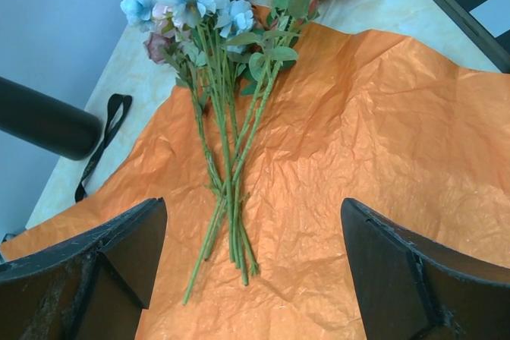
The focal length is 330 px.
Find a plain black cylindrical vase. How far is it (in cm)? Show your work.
Pixel: (21, 111)
Opposite edges: (16, 137), (35, 91)
Size in pixels = sqrt((35 - 16)^2 + (137 - 91)^2) = 50 px
Physical size: about 8.4 cm
Distance = focal length * physical size / size in pixels = 330 * 8.4 / 50 = 55.4 cm
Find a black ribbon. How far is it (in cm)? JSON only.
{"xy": [119, 100], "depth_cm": 62.1}
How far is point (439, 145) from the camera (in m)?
0.274
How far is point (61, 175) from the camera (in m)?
0.682
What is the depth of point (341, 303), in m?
0.286
